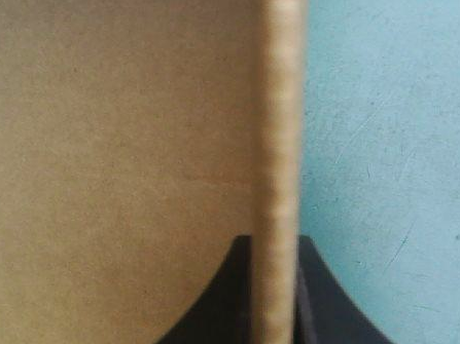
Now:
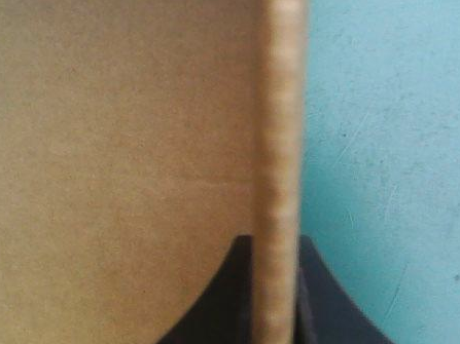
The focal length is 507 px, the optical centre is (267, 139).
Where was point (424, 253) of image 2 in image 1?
[431, 213]
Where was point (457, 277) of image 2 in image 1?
[456, 237]
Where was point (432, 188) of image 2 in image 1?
[445, 158]
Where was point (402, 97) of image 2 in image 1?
[428, 76]
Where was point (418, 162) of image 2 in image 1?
[435, 135]
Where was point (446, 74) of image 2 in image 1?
out of view
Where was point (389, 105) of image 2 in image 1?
[415, 82]
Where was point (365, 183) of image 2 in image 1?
[386, 147]
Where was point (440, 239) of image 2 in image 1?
[446, 203]
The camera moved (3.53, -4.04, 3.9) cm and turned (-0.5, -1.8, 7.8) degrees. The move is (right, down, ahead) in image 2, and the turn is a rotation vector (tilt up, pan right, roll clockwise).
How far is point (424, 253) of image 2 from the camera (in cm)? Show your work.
In image 1: (431, 213)
Lens distortion: small
Without the rotation = (431, 213) rotated by (0.5, 1.8, -7.8) degrees = (457, 185)
Parallax in y = 185 - 253 = -68 px
Pixels from centre = 185 - 139 = 46 px
Depth = (focal length * move down - pixels from centre * move ahead) / parallax = (507 * (-4.04) - 46 * 3.9) / (-68) = (-2048.28 - 179.4) / (-68) = -2227.68 / (-68) = 32.8 cm
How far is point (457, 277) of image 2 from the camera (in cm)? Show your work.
In image 1: (456, 237)
Lens distortion: small
Without the rotation = (456, 237) rotated by (0.5, 1.8, -7.8) degrees = (485, 206)
Parallax in y = 206 - 277 = -71 px
Pixels from centre = 206 - 139 = 67 px
Depth = (focal length * move down - pixels from centre * move ahead) / parallax = (507 * (-4.04) - 67 * 3.9) / (-71) = (-2048.28 - 261.3) / (-71) = -2309.58 / (-71) = 32.5 cm
